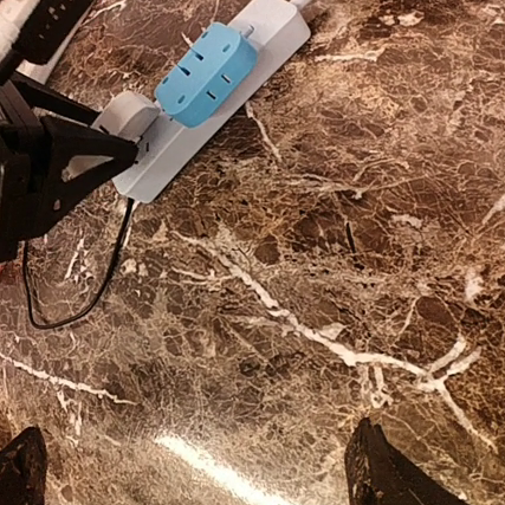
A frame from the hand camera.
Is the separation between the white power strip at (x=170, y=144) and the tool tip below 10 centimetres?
no
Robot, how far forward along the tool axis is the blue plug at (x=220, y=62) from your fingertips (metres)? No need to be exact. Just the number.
0.17
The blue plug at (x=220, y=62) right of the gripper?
yes
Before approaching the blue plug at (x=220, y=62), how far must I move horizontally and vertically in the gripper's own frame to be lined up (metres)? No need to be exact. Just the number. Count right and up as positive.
[0.01, 0.09]
